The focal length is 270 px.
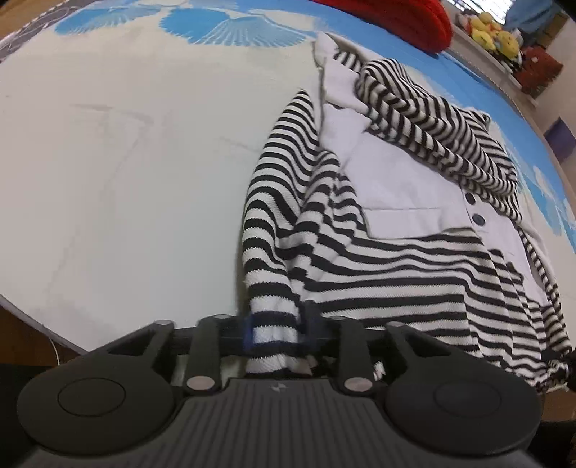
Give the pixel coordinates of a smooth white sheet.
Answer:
[126, 180]

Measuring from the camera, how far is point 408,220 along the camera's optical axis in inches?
9.18

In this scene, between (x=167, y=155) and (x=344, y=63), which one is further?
(x=344, y=63)

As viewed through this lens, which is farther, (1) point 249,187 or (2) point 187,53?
(2) point 187,53

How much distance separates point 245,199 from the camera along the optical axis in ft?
0.660

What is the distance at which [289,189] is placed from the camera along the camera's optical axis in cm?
20.2

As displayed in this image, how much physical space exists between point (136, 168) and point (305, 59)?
0.309 metres

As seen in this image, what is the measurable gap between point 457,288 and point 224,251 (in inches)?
7.89

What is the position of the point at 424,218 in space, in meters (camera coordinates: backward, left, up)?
(-0.240, -0.143, 0.022)

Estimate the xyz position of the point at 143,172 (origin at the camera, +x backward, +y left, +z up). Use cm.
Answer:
(-19.1, 11.1, 5.4)

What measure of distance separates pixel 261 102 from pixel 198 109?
0.071 metres

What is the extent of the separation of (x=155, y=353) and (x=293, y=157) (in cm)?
19.4

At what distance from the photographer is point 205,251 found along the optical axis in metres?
0.178

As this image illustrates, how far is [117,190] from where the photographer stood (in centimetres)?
17.8

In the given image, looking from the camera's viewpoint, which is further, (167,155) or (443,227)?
(443,227)

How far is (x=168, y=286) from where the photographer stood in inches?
6.36

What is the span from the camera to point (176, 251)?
173mm

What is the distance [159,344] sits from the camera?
0.248 feet
